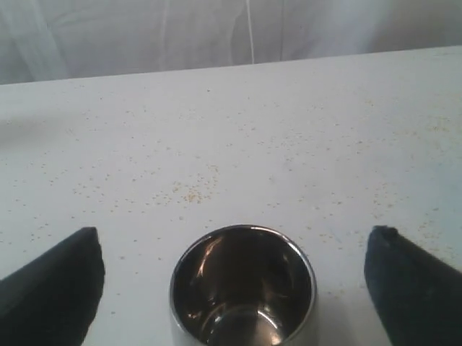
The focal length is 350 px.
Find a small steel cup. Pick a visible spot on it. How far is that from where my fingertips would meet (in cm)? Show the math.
Where the fingertips would meet: at (234, 251), depth ≈ 12.0 cm
Small steel cup: at (242, 284), depth ≈ 20.4 cm
Ahead = object depth - fingertip depth = 20.4 - 12.0 = 8.4 cm
Right of the fingertips ≈ 0.6 cm
Down from the fingertips ≈ 4.1 cm
Straight-line distance = sqrt(ahead^2 + right^2 + down^2) = sqrt(8.4^2 + 0.6^2 + 4.1^2) = 9.4 cm
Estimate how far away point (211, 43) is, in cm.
60.7
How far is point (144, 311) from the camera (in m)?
0.24
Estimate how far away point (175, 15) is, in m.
0.58
